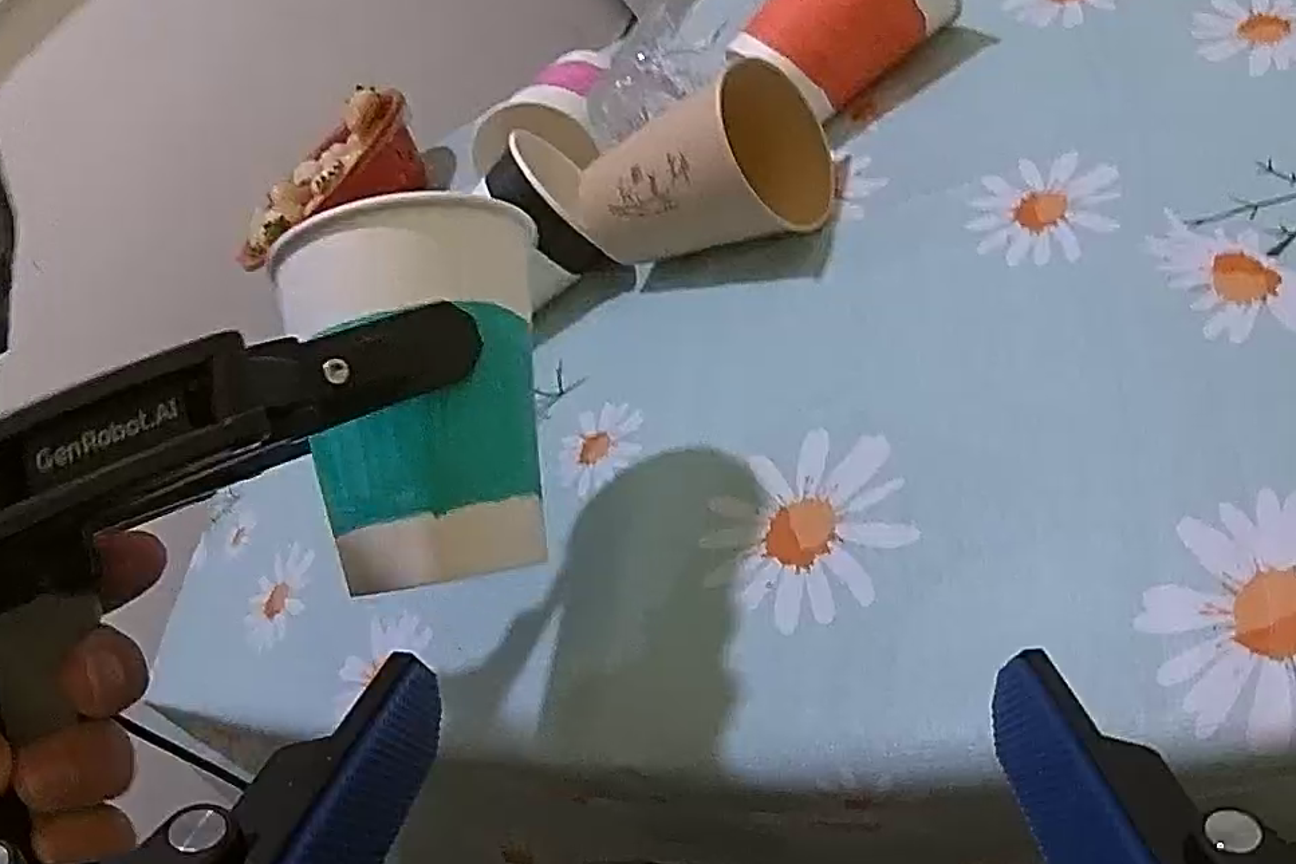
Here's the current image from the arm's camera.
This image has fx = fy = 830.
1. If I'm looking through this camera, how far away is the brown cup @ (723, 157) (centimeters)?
27 centimeters
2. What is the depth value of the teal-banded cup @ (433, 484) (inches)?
7 inches
